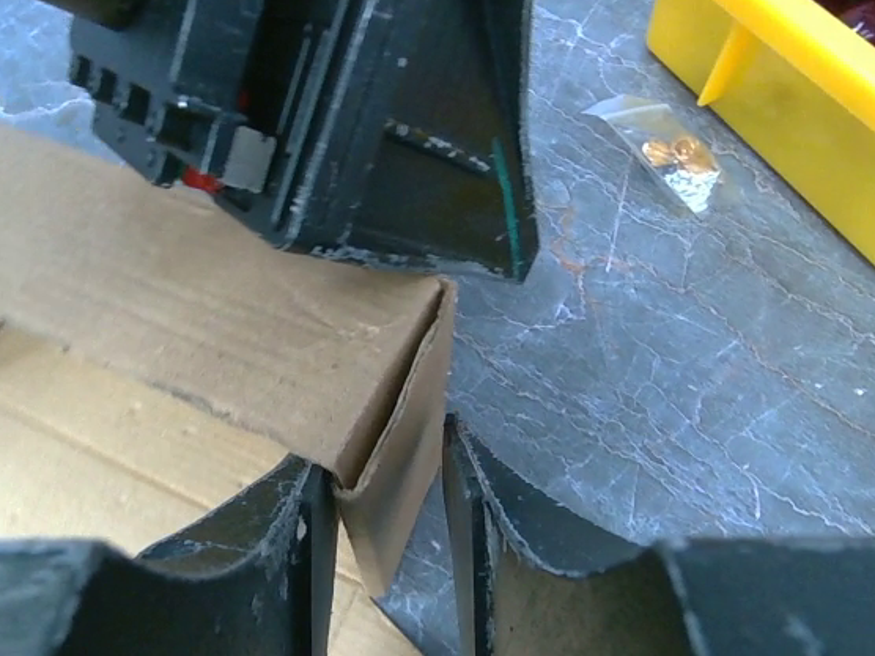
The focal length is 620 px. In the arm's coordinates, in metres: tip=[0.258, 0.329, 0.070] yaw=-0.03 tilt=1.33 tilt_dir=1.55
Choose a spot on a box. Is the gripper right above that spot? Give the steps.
Box: at (806, 90)
Going straight down, the gripper lands at: (390, 433)
Gap right in the image: about 0.138 m
Gap up in the image: about 0.117 m
Image right, in the arm's axes = (cos(yaw), sin(yaw)) = (cos(-0.03), sin(-0.03)) = (1.000, -0.030)
Image up, in the arm's axes = (-sin(yaw), cos(yaw)) = (0.030, 1.000)
Move = gap right * image right + gap up * image up = 0.138 * (1.000, -0.030) + 0.117 * (0.030, 1.000) = (0.142, 0.113) m
Target = tip + move = (0.258, 0.329) + (0.142, 0.113) = (0.400, 0.442) m
Distance to move = sqrt(0.142^2 + 0.113^2) = 0.181 m
Lined up (within 0.02 m)? 0.181 >= 0.02, so no
